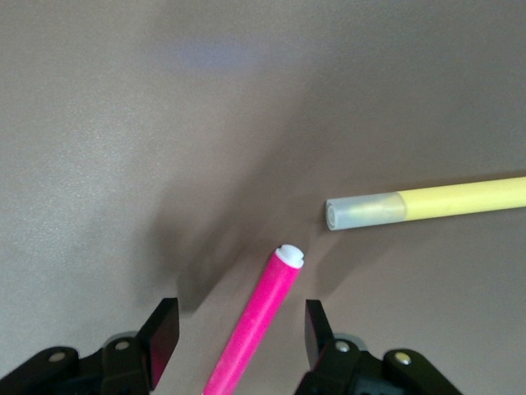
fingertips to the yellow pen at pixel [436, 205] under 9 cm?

Nope.

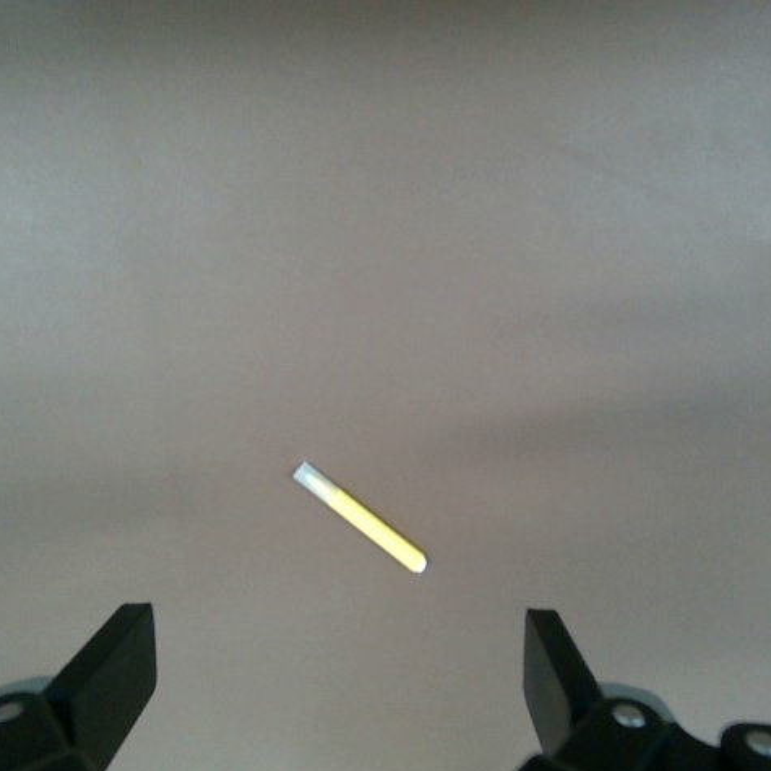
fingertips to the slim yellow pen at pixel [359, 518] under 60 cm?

Yep.

